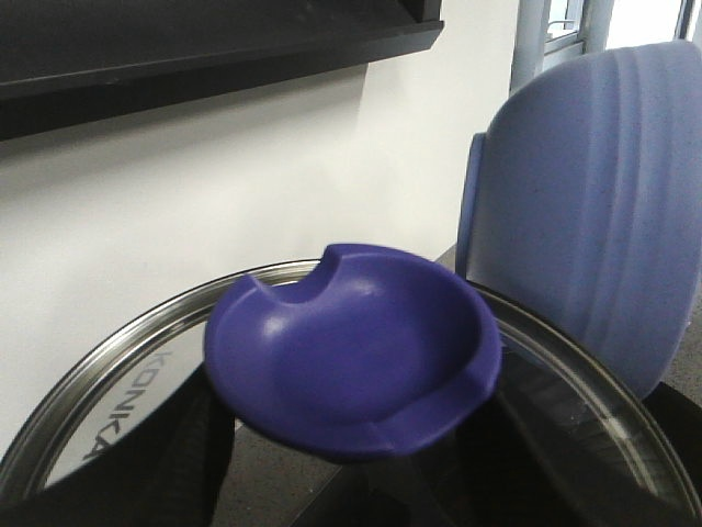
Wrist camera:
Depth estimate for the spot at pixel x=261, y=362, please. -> 11.5 cm
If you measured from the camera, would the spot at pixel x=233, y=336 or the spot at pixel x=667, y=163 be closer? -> The spot at pixel x=233, y=336
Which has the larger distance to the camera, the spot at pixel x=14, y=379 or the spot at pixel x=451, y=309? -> The spot at pixel x=14, y=379
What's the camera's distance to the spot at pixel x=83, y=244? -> 31.2 cm
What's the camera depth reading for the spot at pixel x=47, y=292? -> 30.1 cm
